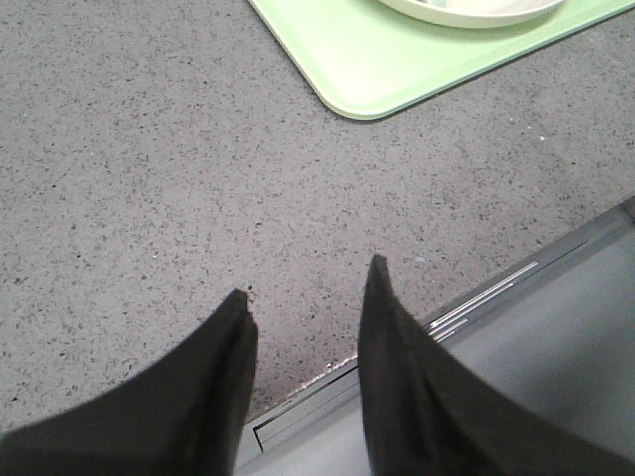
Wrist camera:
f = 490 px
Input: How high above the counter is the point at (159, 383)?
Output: 18.7 cm
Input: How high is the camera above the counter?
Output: 26.9 cm
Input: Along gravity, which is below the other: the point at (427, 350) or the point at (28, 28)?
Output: the point at (28, 28)
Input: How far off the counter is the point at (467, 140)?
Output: 0.0 cm
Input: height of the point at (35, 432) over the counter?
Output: 19.8 cm
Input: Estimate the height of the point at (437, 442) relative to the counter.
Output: 18.9 cm
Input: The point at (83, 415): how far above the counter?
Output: 19.4 cm
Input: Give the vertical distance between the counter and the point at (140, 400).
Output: 19.1 cm
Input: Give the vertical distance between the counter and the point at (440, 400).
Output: 19.1 cm
